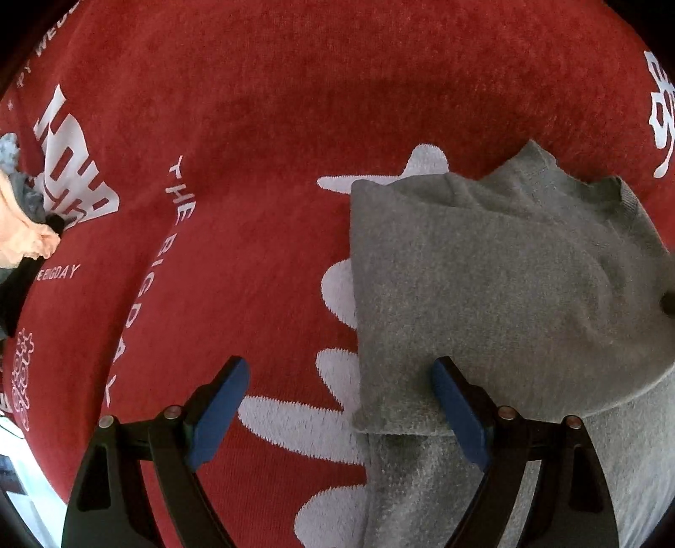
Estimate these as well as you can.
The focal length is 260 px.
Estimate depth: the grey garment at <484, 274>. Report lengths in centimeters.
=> ~12.9 centimeters.
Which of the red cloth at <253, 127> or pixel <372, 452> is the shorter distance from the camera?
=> Pixel <372, 452>.
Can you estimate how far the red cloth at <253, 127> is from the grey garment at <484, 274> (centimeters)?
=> ~20.6 centimeters.
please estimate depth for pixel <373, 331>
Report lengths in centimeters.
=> ~12.7 centimeters.
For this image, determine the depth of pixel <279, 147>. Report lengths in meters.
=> ~0.197 meters.
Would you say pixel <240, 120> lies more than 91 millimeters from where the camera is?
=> Yep.
